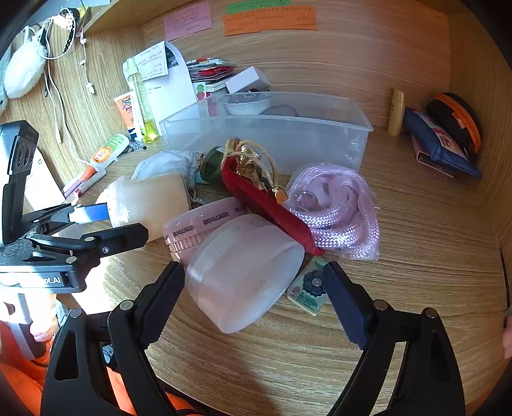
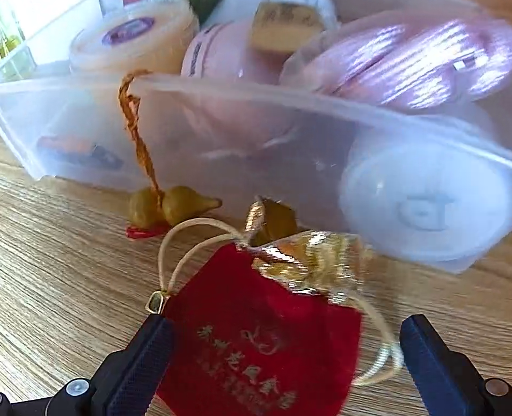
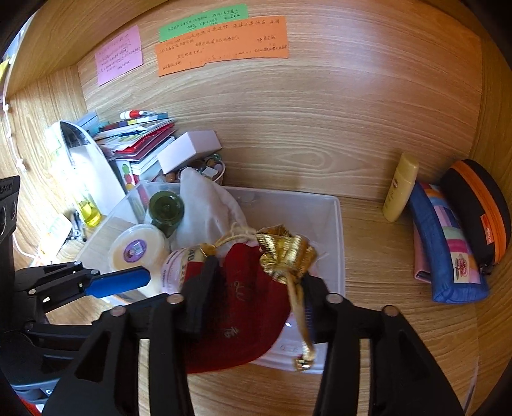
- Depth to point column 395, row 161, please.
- about 23.5 centimetres
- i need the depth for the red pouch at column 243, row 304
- about 9.2 centimetres
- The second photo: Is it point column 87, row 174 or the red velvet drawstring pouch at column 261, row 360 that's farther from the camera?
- point column 87, row 174
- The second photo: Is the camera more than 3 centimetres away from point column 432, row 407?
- yep
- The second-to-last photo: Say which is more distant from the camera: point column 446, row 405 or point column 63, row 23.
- point column 63, row 23
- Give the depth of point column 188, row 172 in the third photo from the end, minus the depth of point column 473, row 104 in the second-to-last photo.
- 10.8 centimetres
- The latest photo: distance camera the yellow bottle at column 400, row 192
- about 21.5 centimetres
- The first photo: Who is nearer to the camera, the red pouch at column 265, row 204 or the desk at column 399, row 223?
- the red pouch
